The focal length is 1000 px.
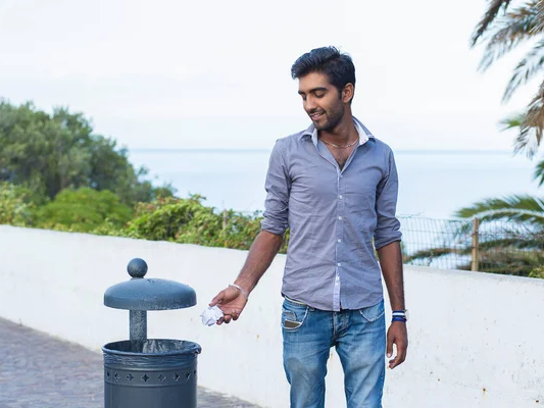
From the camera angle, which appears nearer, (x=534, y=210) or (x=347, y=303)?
(x=347, y=303)

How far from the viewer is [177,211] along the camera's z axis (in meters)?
12.0

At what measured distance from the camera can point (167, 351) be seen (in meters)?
4.21

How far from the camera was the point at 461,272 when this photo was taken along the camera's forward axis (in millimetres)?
5620

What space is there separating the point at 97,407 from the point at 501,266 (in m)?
4.76

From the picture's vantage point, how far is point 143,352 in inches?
167

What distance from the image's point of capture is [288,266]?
402cm

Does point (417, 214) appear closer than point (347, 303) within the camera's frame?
No

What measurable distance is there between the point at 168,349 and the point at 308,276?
89cm

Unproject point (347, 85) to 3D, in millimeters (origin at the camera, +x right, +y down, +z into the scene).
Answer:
(302, -476, 3989)

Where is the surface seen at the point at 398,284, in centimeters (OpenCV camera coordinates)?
(52, 33, 412)

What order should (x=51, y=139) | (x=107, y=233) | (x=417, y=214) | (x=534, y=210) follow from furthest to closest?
1. (x=51, y=139)
2. (x=534, y=210)
3. (x=107, y=233)
4. (x=417, y=214)

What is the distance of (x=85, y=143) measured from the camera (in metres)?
49.4

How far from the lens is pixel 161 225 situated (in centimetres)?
1212

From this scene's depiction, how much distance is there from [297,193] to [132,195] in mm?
45413

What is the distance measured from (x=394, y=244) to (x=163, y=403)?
3.76 ft

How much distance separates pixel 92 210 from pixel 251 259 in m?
27.5

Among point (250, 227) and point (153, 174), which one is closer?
point (250, 227)

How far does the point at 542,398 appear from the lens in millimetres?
5096

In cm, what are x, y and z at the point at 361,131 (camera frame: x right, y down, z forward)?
(37, -30, 409)

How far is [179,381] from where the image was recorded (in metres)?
3.96

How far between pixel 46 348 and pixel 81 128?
41.0 m

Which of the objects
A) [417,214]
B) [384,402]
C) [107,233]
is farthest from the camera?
[107,233]
